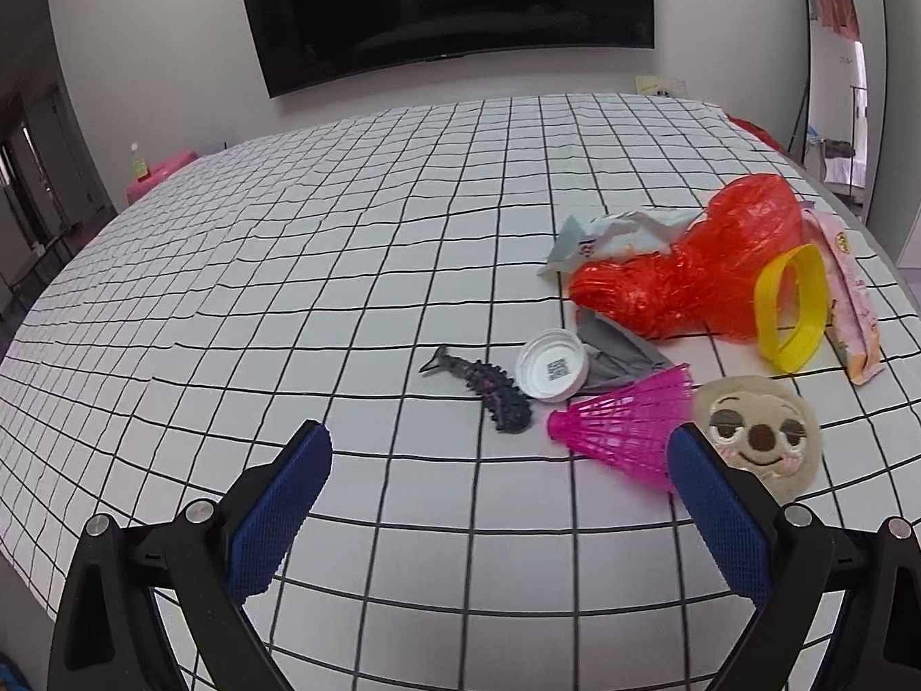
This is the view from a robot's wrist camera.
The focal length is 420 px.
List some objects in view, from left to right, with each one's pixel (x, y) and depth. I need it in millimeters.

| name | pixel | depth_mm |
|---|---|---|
| white bottle cap | [553, 366] | 227 |
| gray cloth | [620, 358] | 217 |
| white plastic packet | [622, 236] | 247 |
| pink shuttlecock | [628, 429] | 173 |
| red plastic bag | [709, 277] | 214 |
| beige sloth face plush | [757, 425] | 147 |
| yellow ring | [791, 355] | 214 |
| pink snack wrapper | [855, 323] | 196 |

